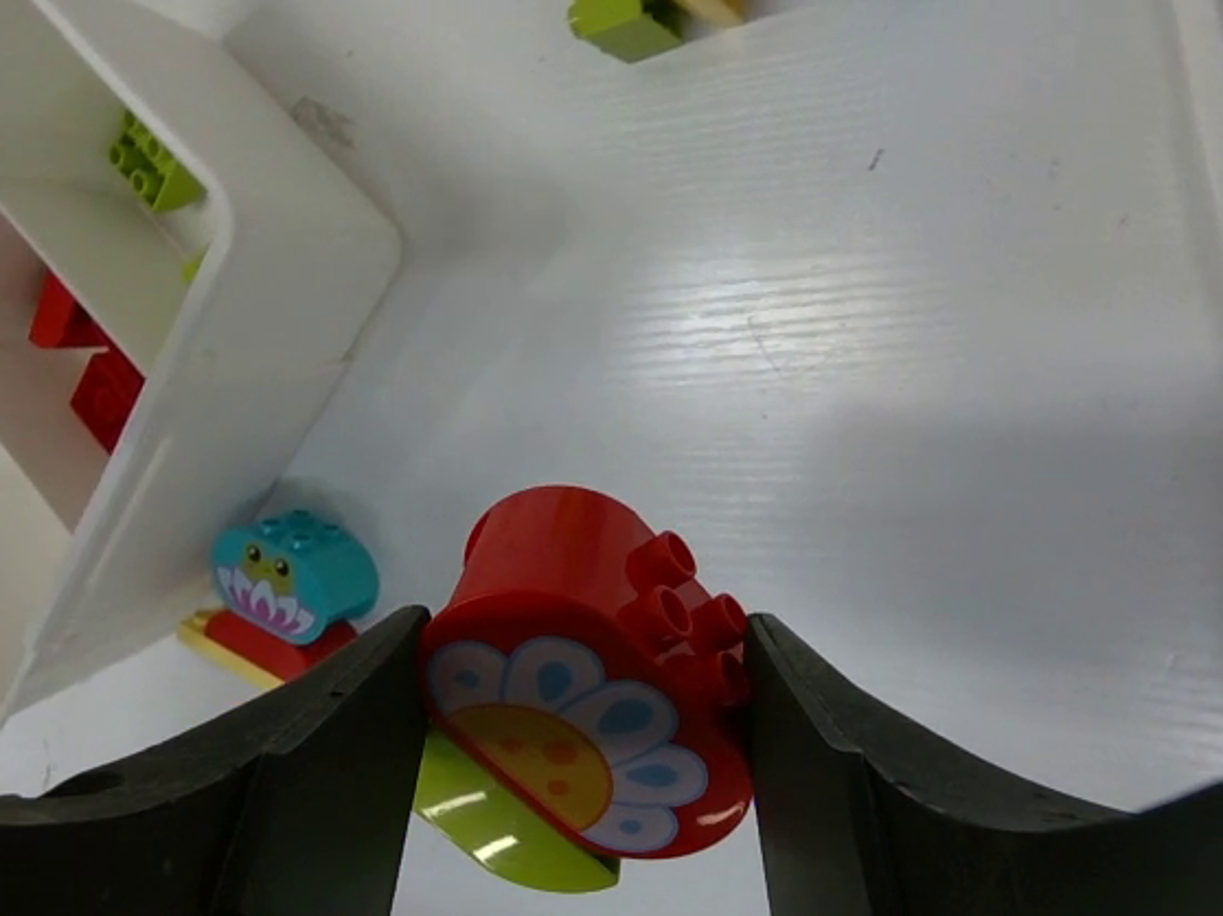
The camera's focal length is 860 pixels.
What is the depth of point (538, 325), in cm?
30.1
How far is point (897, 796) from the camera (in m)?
0.071
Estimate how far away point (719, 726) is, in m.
0.130
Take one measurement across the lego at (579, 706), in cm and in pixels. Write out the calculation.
True span: about 4.7 cm
Edges: (511, 787), (695, 569)
Span in pixels = sqrt((695 - 511)^2 + (787 - 569)^2) = 285 px
